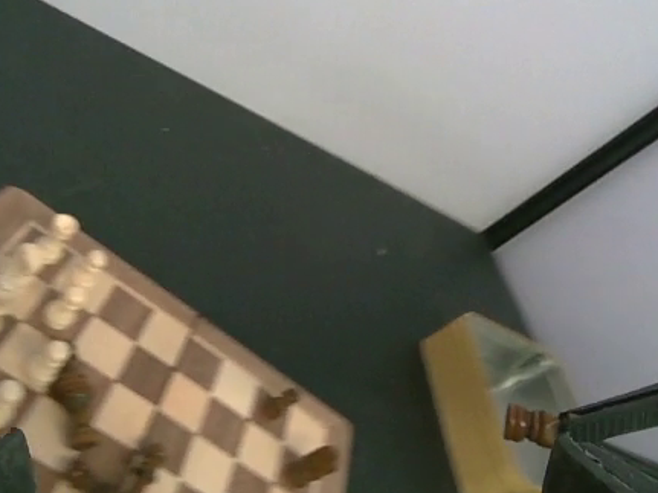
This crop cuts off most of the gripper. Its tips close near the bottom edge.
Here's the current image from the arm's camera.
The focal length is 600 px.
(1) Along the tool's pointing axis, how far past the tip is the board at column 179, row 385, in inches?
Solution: 8.8
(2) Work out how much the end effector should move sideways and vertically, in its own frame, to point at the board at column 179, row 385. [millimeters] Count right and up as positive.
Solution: -69, -150
